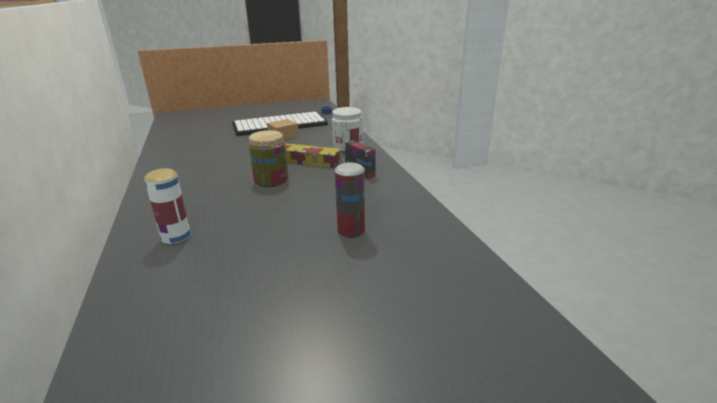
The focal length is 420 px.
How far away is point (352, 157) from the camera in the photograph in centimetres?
104.9

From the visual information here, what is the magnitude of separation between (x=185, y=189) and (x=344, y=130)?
0.433 m

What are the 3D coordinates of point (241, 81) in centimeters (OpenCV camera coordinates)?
(-45.5, -46.7, 163.8)

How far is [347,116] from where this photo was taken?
1133 mm

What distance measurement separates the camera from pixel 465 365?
525 millimetres

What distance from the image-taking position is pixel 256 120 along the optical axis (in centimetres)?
143.0

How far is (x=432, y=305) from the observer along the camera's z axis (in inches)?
24.59

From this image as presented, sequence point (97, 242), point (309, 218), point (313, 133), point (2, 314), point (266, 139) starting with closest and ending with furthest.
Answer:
point (2, 314)
point (309, 218)
point (266, 139)
point (97, 242)
point (313, 133)

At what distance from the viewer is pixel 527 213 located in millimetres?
2742

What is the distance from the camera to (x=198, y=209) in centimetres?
90.2

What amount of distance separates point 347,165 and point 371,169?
0.270 m

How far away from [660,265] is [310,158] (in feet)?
6.913

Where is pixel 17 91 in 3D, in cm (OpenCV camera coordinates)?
(-61.5, -19.8, 76.1)

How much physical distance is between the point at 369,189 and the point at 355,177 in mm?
248

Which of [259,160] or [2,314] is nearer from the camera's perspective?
[2,314]

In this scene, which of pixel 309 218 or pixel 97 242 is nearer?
pixel 309 218

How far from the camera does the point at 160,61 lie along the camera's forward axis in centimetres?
152.5
